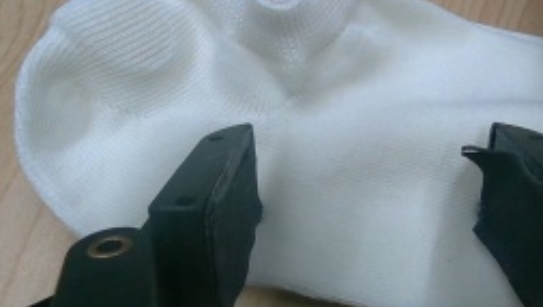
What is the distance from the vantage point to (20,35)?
0.151 metres

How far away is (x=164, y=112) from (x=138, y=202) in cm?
2.1

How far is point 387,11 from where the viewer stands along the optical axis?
0.355 feet

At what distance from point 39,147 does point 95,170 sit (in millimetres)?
11

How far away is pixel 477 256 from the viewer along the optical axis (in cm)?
8.6

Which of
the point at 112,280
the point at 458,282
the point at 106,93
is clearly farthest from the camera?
the point at 106,93

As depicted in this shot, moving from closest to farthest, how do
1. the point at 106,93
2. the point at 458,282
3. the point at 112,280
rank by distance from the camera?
the point at 112,280 → the point at 458,282 → the point at 106,93

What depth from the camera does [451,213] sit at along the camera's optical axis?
0.297 ft

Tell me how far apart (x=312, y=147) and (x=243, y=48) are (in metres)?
0.028

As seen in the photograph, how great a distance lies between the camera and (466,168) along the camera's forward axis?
0.093 m

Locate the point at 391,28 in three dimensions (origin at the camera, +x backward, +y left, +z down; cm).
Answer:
(-10.9, -2.9, -3.0)

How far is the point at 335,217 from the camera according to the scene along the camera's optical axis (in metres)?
0.094

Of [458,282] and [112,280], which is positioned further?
[458,282]

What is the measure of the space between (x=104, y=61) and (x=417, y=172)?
0.069 meters

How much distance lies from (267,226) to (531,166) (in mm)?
51

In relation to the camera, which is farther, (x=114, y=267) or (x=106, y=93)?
(x=106, y=93)

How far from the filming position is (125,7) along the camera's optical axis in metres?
0.102

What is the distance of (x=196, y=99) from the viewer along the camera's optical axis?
10.8 cm

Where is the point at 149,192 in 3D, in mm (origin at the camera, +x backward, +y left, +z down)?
(-101, 25, 8)

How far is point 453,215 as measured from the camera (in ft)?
0.296

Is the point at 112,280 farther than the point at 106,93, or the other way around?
the point at 106,93

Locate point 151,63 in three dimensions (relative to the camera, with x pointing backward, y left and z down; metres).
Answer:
(-0.105, 0.025, -0.019)
